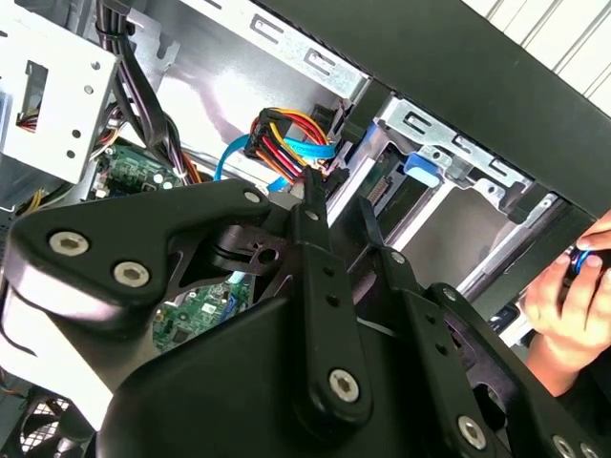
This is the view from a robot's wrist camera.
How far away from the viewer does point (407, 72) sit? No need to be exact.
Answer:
About 14 centimetres.
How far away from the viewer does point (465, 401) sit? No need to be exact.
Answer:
About 7 centimetres.
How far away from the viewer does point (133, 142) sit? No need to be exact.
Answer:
About 32 centimetres.
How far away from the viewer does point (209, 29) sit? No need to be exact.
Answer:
About 28 centimetres.
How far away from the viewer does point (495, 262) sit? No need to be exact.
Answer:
About 19 centimetres.
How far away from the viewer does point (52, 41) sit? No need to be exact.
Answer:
About 14 centimetres.
